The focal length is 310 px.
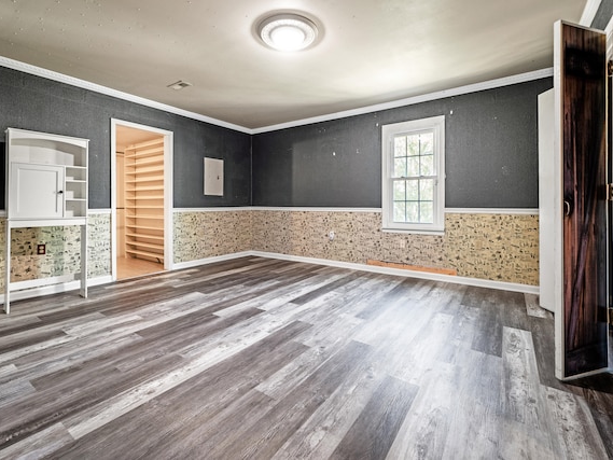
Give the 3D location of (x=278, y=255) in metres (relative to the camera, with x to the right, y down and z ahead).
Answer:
(-0.55, 0.51, 6.17)

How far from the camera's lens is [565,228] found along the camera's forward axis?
74.2 inches

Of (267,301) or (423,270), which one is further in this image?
(423,270)

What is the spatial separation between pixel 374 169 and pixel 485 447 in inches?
162

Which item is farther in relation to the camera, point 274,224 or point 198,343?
point 274,224

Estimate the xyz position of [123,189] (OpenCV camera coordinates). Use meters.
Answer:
(-3.86, -0.86, 6.55)

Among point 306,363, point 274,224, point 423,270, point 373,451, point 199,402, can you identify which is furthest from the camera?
point 274,224

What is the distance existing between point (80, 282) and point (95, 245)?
512mm

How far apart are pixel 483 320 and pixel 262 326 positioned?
79.2 inches

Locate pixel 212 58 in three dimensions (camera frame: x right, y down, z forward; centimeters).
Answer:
(-100, -182, 331)

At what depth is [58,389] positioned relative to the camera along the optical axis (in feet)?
5.79

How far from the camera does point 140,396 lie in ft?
5.56

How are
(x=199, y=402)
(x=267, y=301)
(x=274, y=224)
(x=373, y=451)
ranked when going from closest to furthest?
1. (x=373, y=451)
2. (x=199, y=402)
3. (x=267, y=301)
4. (x=274, y=224)

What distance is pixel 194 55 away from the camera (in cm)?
323

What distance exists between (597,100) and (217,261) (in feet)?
17.5

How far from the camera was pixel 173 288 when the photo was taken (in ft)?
13.0

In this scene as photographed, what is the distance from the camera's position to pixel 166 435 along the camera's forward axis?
4.61 ft

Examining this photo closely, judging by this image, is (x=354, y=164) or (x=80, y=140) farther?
(x=354, y=164)

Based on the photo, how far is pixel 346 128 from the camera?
17.3ft

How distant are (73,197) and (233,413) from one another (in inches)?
142

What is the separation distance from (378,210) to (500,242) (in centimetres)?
170

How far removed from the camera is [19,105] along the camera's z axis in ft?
11.3

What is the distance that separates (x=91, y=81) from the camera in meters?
3.88
